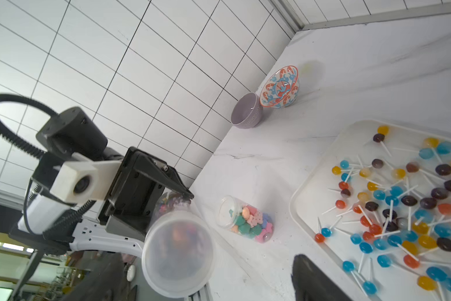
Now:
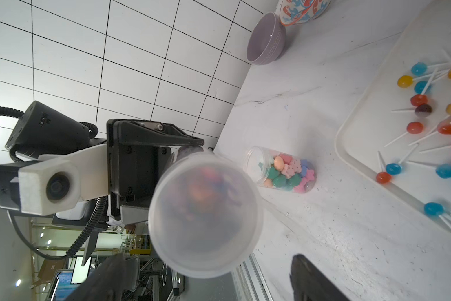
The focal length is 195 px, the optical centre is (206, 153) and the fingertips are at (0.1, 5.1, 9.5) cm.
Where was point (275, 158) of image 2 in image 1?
[244, 208]
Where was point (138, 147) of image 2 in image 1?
[144, 177]
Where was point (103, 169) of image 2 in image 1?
[110, 180]
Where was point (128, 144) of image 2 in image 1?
[137, 171]
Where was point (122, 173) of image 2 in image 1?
[123, 190]
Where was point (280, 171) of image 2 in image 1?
[246, 220]
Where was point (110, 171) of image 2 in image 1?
[114, 184]
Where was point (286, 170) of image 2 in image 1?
[251, 219]
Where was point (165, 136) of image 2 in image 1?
[168, 177]
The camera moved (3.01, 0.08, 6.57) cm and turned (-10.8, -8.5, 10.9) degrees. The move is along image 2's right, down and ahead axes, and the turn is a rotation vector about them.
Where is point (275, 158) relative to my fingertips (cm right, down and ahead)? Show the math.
Match in image 1: (244, 208)
Lens distortion: small
With the camera's turn undone = (244, 208) rotated by (10.8, 8.5, -10.9) degrees = (280, 161)
Disparity in x = 280 − 275 = 5 px, too small to triangulate
Estimated depth ≈ 33.0 cm
Right of the camera = (x − centre x) × depth / focal length = (275 − 206) × 33.0 / 195 = 11.7 cm
Down from the camera = (y − centre y) × depth / focal length = (158 − 153) × 33.0 / 195 = 0.8 cm
From the fingertips = (right, down, depth) − fingertips = (11.7, 0.8, 33.0) − (0.1, 5.1, 9.5) = (11.6, -4.3, 23.5) cm
Is that point where the fingertips would close? no
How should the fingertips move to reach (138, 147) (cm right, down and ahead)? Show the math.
Match in image 1: (144, 177)
Lens distortion: small
With the camera's turn undone = (144, 177) rotated by (10.8, 8.5, -10.9) degrees = (177, 148)
Disparity in x = 177 − 138 = 39 px
Pixels from centre = 177 − 206 = -29 px
Depth = (focal length × move right − pixels from centre × move ahead) / disparity = (195 × 3.01 − (-29) × 6.57) / 39 = (586.95 − (-190.53)) / 39 = 777.48 / 39 = 19.9 cm
Right of the camera = (x − centre x) × depth / focal length = (138 − 206) × 19.9 / 195 = -6.9 cm
Down from the camera = (y − centre y) × depth / focal length = (147 − 153) × 19.9 / 195 = -0.6 cm
From the fingertips = (right, down, depth) − fingertips = (-6.9, -0.6, 19.9) − (0.1, 5.1, 9.5) = (-7.0, -5.7, 10.4) cm
Is that point where the fingertips would close? no
